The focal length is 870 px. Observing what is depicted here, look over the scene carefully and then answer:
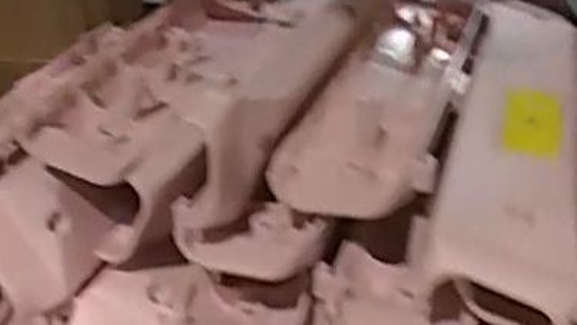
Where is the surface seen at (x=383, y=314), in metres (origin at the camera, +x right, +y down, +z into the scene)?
(0.034, 0.055, 0.315)

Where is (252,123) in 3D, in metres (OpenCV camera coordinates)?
(-0.013, -0.014, 0.317)

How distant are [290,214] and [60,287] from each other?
3.71 inches

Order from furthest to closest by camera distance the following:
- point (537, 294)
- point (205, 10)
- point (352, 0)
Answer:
1. point (205, 10)
2. point (352, 0)
3. point (537, 294)

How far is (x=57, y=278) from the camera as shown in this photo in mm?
333

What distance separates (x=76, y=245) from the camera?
0.338 m

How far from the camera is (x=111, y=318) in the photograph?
335 mm

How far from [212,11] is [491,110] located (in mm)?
185

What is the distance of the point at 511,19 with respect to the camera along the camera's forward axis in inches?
18.10

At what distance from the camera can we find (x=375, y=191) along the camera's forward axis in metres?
0.319

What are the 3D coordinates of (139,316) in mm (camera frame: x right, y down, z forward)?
(-58, 60, 333)

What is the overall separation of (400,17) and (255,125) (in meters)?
0.195

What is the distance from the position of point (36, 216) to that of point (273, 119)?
0.099 metres

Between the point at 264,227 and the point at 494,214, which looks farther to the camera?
the point at 264,227

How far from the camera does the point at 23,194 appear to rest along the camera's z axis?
32.8 cm

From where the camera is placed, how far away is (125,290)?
342 millimetres

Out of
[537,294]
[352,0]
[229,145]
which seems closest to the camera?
[537,294]

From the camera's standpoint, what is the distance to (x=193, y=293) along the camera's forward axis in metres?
0.344

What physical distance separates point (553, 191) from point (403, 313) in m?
0.068

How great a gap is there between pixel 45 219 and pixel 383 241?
0.130 meters

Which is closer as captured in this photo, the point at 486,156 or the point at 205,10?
the point at 486,156

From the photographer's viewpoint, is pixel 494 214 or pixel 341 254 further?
pixel 341 254

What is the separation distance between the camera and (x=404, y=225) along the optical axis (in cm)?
32.5
